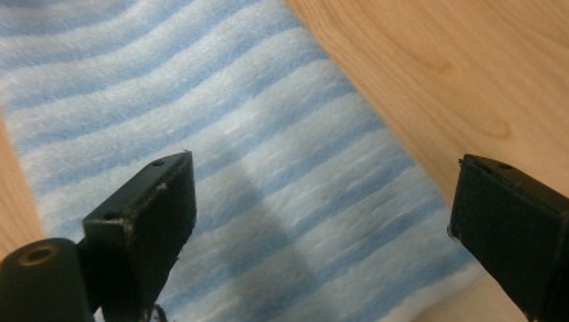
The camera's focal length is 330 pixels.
Query: depth from camera for the cloth near (x=220, y=127)
[meters]
Result: 0.141 meters or so.
Query: Where along the depth axis is pixel (x=395, y=241), counting from the camera? [meters]
Result: It's about 0.124 meters away.
Query: Tell me if pixel (x=371, y=293) is nearer to the camera than 0.3 meters.
Result: Yes.
Query: Depth to pixel (x=450, y=109), please. [meters]
Result: It's about 0.154 meters away.
